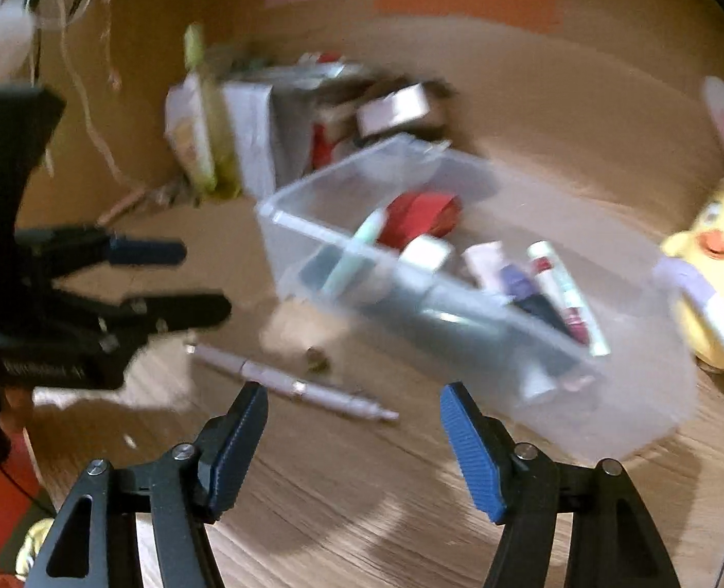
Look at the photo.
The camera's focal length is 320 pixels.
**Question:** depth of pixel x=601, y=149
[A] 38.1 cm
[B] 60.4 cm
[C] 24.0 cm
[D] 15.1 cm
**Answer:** [C] 24.0 cm

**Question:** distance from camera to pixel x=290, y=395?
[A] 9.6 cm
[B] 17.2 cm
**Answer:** [B] 17.2 cm

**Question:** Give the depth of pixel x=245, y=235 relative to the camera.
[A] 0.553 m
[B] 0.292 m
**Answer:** [B] 0.292 m

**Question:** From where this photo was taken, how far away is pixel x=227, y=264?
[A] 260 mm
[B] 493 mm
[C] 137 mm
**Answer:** [A] 260 mm

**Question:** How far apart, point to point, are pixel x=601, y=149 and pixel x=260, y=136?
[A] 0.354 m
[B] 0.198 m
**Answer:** [A] 0.354 m

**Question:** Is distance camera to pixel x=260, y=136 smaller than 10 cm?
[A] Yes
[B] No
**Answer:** [B] No

